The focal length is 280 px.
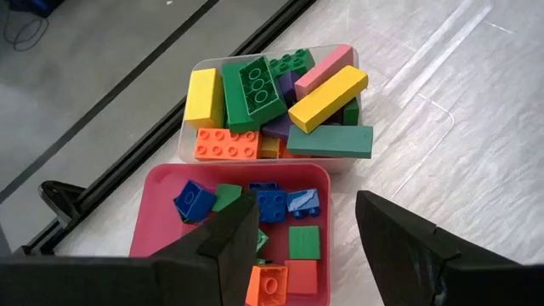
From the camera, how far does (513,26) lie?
0.32 m

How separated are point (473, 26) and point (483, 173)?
186 millimetres

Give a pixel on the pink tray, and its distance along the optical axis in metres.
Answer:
(161, 191), 0.296 metres

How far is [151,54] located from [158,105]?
390 mm

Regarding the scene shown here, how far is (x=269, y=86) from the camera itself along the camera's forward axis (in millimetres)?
264

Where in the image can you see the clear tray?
(189,149)

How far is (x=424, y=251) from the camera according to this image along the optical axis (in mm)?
61

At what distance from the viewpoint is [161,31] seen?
1.74 metres

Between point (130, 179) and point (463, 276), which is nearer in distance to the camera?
point (463, 276)

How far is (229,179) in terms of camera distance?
0.976 ft

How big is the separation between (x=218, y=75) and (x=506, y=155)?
1.017 feet

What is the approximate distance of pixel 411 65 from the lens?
0.33 meters

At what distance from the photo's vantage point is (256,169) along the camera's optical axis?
0.888 feet

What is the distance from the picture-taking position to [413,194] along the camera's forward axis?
0.928 feet

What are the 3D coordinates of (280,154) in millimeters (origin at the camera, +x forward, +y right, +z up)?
(279, 7, 2)

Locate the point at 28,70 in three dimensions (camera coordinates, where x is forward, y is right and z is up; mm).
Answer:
(1930, -1742, 603)

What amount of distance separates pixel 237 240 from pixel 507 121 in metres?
0.34

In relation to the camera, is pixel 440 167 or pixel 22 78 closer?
pixel 440 167

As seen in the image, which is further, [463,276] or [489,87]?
[489,87]
